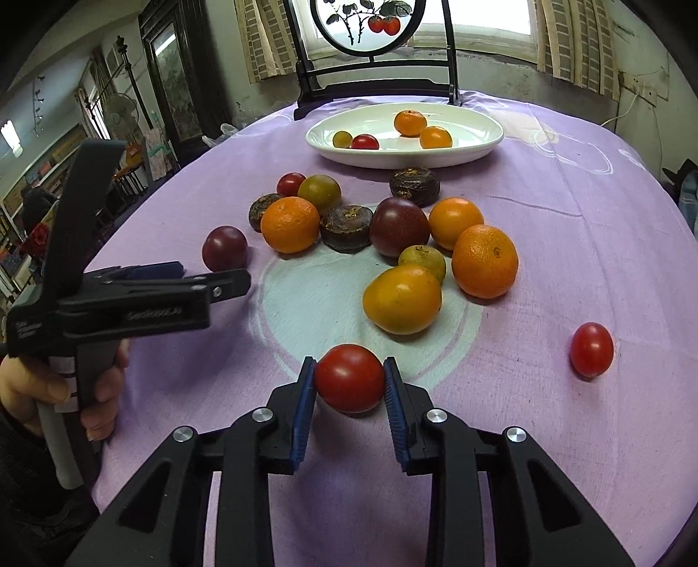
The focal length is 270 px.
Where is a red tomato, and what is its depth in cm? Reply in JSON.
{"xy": [349, 377], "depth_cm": 10.2}
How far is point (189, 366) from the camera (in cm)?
15.7
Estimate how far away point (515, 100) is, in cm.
71.2
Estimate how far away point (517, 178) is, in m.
0.229
